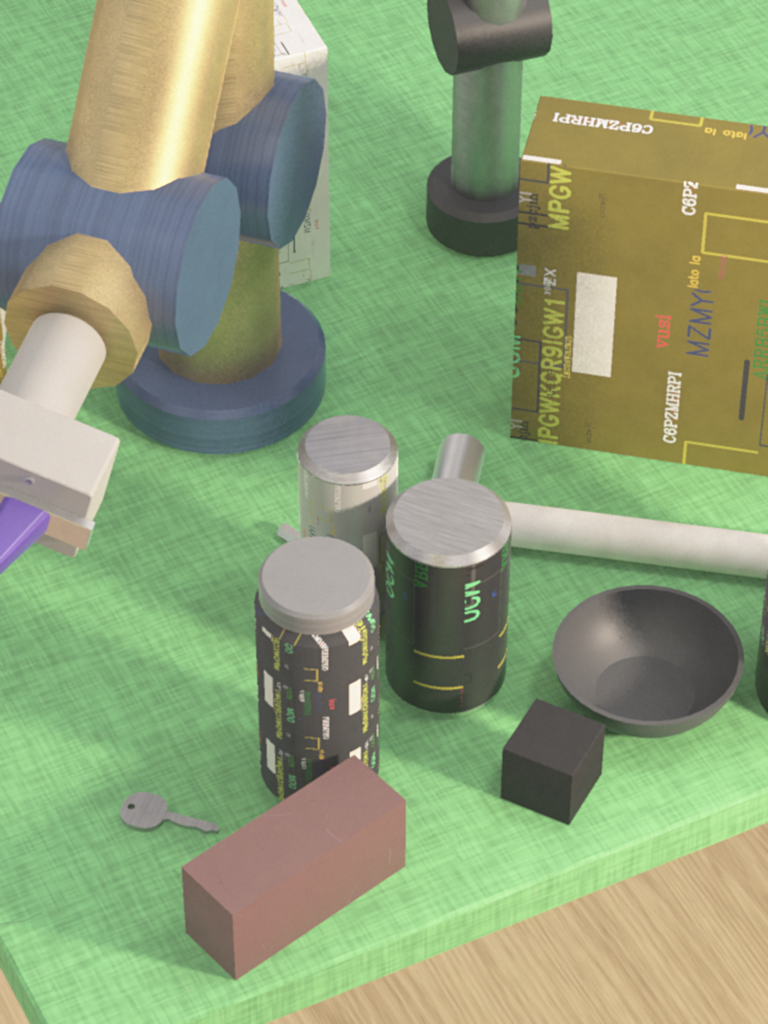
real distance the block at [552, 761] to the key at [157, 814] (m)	0.2
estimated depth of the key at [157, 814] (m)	1.8
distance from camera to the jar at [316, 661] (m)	1.7
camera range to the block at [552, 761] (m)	1.7
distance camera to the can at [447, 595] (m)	1.7
